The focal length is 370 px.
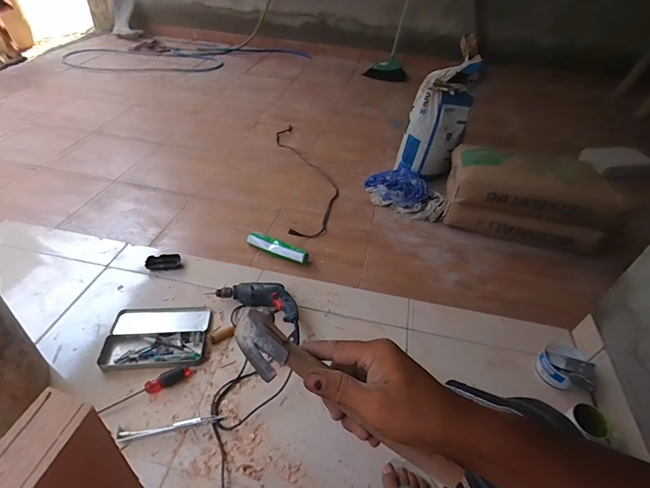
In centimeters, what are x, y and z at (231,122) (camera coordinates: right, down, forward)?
(-56.9, -74.2, 223.6)

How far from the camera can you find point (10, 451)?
8.45 inches

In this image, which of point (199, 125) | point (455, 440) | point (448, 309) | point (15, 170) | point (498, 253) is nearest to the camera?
point (455, 440)

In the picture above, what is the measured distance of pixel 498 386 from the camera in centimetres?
103.0

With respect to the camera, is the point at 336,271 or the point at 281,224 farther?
the point at 281,224

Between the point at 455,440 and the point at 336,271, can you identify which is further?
the point at 336,271

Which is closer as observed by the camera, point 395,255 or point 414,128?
point 395,255

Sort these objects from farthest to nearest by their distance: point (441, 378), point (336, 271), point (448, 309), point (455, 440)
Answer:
point (336, 271)
point (448, 309)
point (441, 378)
point (455, 440)

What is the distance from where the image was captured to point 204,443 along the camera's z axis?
839 millimetres

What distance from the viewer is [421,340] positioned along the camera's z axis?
1074 mm

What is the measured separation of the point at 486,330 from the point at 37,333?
1.291 meters

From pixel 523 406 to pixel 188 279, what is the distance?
103.2cm

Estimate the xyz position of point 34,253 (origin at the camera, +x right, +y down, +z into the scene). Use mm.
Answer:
(-973, 31, 1233)

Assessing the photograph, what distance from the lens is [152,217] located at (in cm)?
148.6

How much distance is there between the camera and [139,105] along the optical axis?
93.43 inches

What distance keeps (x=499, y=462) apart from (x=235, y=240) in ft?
4.128

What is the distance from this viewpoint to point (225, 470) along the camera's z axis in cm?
80.2

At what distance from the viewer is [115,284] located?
3.824 feet

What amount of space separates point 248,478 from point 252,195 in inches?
44.50

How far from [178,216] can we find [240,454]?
3.208 ft

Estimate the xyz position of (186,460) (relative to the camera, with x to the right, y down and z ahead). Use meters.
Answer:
(-0.305, 0.477, 0.813)

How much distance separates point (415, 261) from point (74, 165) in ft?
5.279

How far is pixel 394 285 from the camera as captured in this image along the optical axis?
1.317m
